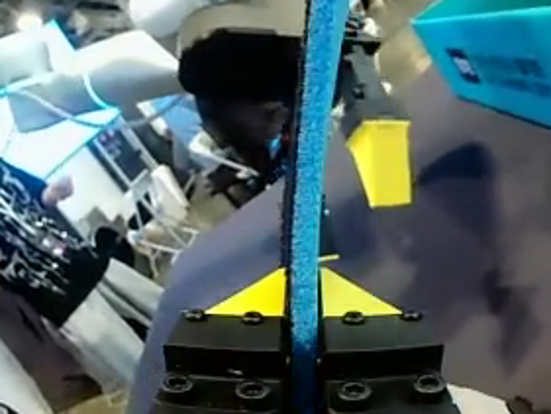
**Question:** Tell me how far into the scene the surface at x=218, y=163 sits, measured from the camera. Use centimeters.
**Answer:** 284.4

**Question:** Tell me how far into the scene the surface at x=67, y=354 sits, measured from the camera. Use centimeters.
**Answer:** 232.3

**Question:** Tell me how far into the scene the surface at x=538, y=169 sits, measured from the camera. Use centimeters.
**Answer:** 34.2

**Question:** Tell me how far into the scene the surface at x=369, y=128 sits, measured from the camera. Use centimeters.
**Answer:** 18.4

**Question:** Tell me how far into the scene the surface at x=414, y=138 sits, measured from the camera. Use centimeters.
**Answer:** 59.0

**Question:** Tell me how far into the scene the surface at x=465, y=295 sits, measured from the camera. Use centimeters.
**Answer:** 31.0

